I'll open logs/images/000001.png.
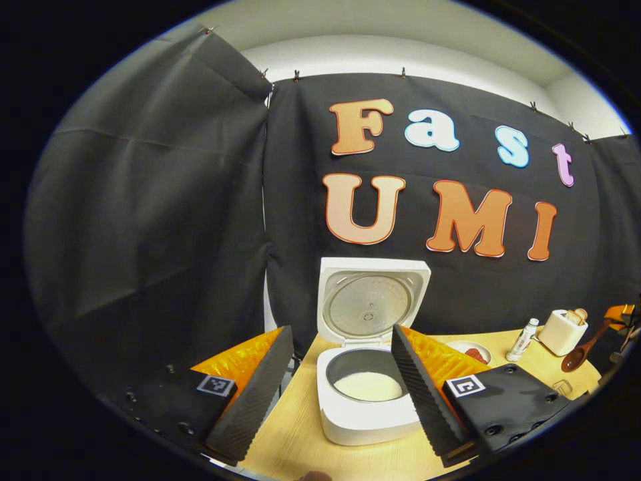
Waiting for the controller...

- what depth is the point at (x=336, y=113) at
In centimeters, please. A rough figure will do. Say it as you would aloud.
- seventy-nine centimetres
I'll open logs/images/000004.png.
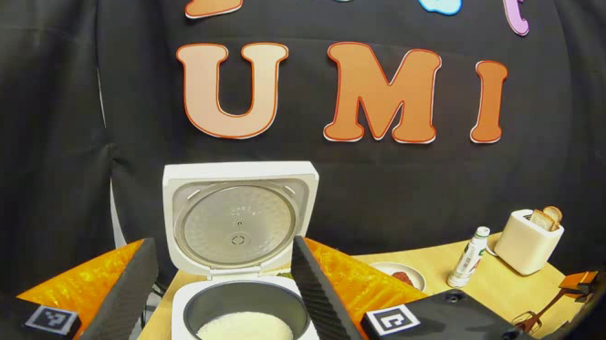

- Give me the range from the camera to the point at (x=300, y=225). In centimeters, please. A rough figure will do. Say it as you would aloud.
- forty-nine centimetres
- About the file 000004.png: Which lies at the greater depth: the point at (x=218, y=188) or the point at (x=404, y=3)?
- the point at (x=404, y=3)
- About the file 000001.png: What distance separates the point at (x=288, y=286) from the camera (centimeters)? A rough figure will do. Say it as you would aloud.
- ninety-nine centimetres
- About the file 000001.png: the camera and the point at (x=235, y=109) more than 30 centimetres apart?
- yes
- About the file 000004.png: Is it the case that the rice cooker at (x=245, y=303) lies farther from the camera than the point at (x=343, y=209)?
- no
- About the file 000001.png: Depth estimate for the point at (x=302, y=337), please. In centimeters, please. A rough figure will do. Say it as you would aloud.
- one hundred five centimetres
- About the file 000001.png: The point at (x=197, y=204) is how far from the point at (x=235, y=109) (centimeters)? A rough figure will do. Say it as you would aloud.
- forty-seven centimetres
